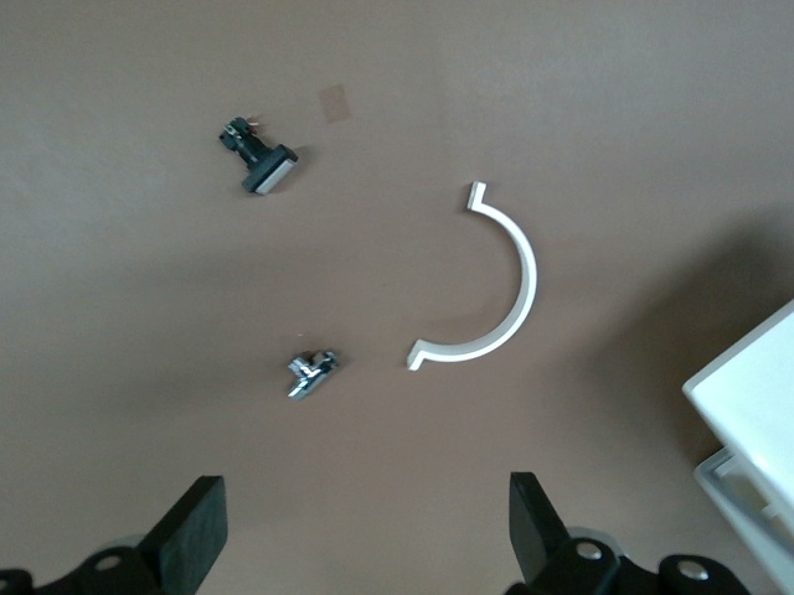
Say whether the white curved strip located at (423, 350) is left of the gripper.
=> no
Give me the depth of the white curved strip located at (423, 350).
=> ~0.479 m
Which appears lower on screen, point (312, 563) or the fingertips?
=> point (312, 563)
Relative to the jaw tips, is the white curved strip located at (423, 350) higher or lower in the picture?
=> higher
